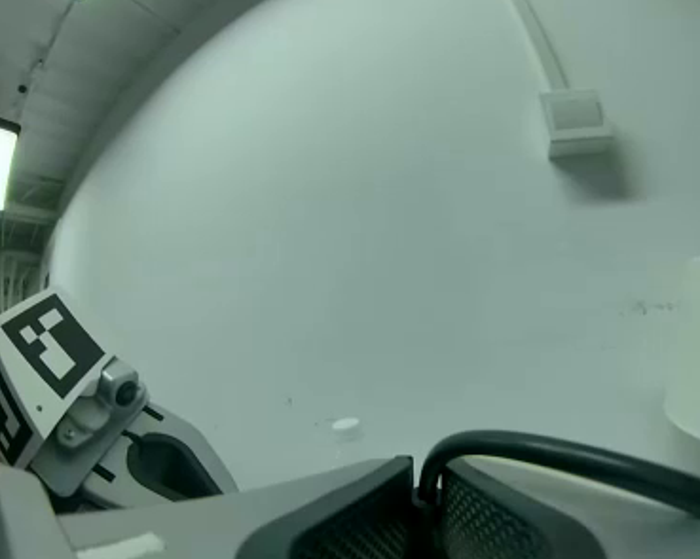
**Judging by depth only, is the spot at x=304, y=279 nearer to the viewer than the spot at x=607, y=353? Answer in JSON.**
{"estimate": false}

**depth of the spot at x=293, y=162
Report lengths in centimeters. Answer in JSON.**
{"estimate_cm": 56}

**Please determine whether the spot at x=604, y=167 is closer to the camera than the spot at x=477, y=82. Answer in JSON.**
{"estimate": true}

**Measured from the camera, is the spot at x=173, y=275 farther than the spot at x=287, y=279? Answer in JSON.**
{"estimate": true}

